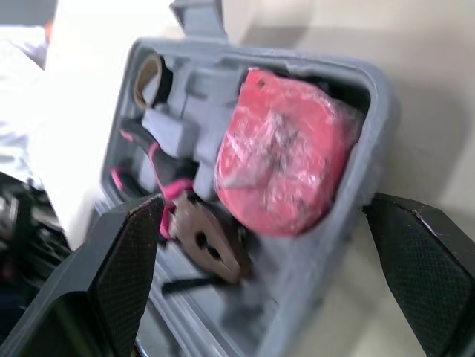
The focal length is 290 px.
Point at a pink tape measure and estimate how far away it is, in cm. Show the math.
Pixel: (282, 156)
Endpoints: (256, 232), (310, 84)
Size in pixels = sqrt((310 - 256)^2 + (232 - 84)^2) = 158 px
Real size: about 5.2 cm
Depth = focal length * real size / size in pixels = 290 * 5.2 / 158 = 9.5 cm
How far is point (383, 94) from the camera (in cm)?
7.9
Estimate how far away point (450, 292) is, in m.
0.060
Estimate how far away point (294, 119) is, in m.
0.094
